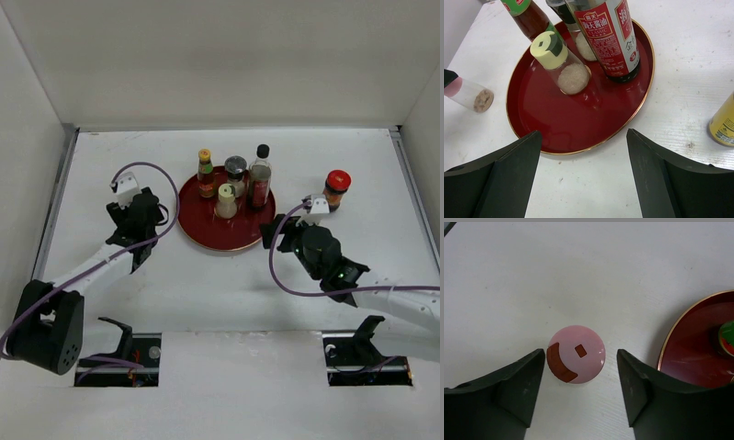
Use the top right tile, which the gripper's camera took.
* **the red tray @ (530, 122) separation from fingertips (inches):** 9.2
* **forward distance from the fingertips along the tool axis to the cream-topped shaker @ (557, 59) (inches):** 5.7
